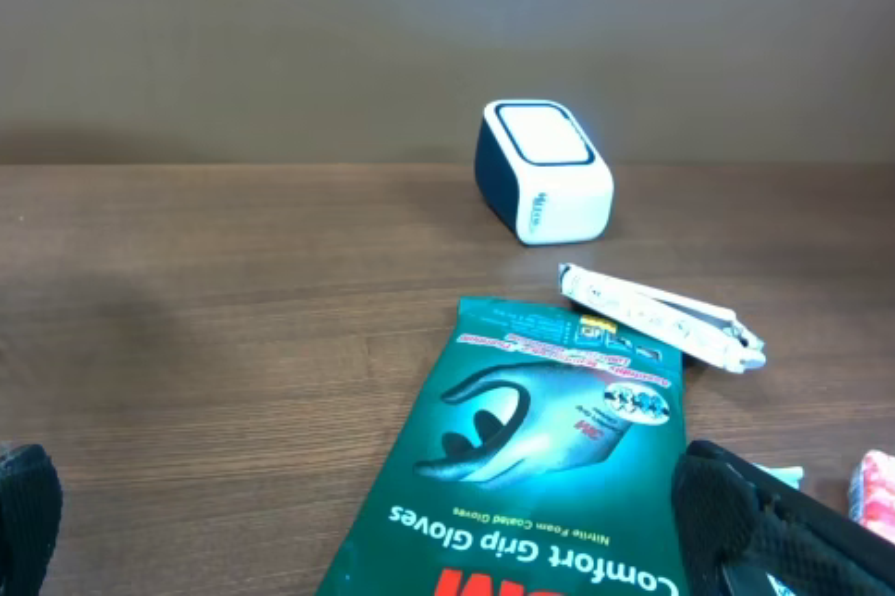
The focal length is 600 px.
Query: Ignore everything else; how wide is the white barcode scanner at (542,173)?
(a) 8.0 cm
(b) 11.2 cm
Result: b
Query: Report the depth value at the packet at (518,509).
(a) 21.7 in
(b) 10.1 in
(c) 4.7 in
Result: b
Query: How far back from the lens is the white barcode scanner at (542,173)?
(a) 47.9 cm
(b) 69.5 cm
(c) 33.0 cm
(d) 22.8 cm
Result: a
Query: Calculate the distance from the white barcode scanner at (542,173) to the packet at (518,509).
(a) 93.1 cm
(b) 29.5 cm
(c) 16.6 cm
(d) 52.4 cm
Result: b
